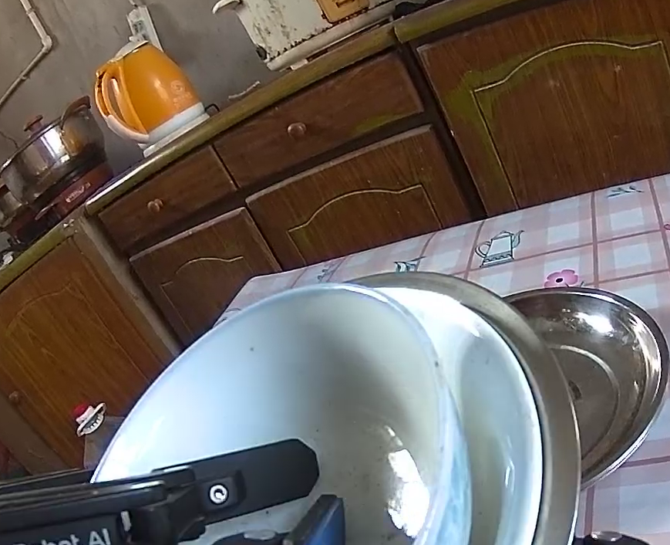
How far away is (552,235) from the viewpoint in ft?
1.739

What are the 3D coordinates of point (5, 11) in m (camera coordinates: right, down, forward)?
(-1.085, -0.885, 1.506)

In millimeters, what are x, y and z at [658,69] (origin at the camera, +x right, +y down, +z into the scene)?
(376, -264, 590)

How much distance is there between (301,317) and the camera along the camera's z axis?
6.05 inches

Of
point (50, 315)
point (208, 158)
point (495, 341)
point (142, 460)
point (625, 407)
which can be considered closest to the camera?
point (495, 341)

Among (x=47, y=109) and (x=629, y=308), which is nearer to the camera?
(x=629, y=308)

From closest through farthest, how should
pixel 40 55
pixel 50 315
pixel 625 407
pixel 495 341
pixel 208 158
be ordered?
pixel 495 341 < pixel 625 407 < pixel 208 158 < pixel 50 315 < pixel 40 55

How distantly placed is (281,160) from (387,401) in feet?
2.575

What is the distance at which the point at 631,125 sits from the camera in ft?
2.101

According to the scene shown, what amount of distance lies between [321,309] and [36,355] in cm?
119.2

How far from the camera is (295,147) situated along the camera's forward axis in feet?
2.862

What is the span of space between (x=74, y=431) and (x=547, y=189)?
108.8 cm

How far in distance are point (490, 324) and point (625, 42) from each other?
62.9cm

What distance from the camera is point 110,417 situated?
112.9 cm

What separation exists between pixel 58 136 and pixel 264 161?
2.081 feet

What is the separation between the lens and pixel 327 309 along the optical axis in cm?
14.8

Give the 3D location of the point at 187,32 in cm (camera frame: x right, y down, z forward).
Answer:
(-38.5, -61.5, 134.5)

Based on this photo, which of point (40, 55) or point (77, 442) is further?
point (40, 55)

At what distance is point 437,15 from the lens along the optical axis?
2.210 feet

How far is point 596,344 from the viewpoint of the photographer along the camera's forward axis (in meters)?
0.348

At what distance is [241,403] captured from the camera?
16.2 centimetres

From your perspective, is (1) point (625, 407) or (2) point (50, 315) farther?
(2) point (50, 315)

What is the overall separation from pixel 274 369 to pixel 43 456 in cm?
137.8
